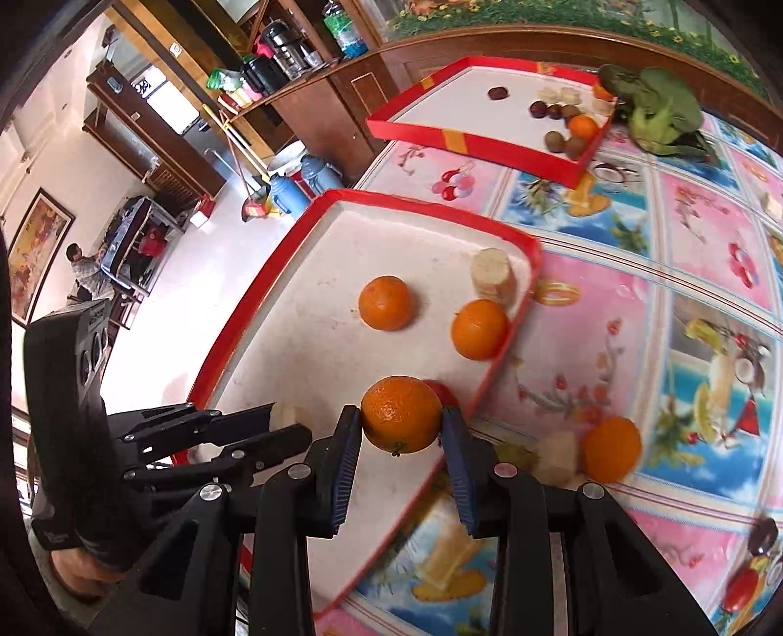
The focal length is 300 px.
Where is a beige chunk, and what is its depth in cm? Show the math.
Pixel: (493, 279)
Endpoints: (483, 249), (501, 304)
Size in pixels = √((501 - 483)² + (304 - 249)²) = 58 px
Real size ≈ 3.5 cm
Distance = focal length · real size / size in pixels = 300 · 3.5 / 58 = 18.1 cm
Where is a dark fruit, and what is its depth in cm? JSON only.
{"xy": [539, 106], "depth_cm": 23.8}
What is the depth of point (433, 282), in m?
0.21
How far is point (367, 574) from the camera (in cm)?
15.4
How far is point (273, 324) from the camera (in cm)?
25.2
